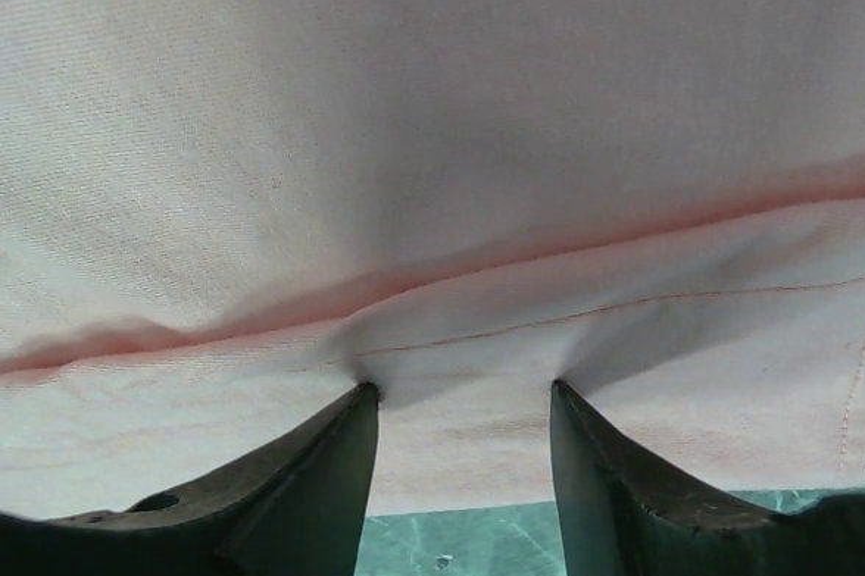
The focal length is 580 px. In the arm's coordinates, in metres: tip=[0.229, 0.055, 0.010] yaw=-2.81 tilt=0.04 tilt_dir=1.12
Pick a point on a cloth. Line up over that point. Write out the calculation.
Cloth: pixel (459, 191)
Where the gripper would land: (461, 394)
Offset right in the picture ≈ 0.002 m
Offset up in the picture ≈ 0.064 m
Picture right, in the arm's axes = (cos(yaw), sin(yaw)) = (cos(-2.81), sin(-2.81)) = (-0.946, -0.326)
Picture up, in the arm's axes = (-sin(yaw), cos(yaw)) = (0.326, -0.946)
Move = offset right · picture right + offset up · picture up = 0.002 · (-0.946, -0.326) + 0.064 · (0.326, -0.946) = (0.019, -0.061) m
Target = tip + move = (0.229, 0.055) + (0.019, -0.061) = (0.248, -0.006) m
Distance to move = √(0.019² + (-0.061)²) = 0.064 m
Lined up before the move (within 0.02 m)? 0.064 ≥ 0.02, so no
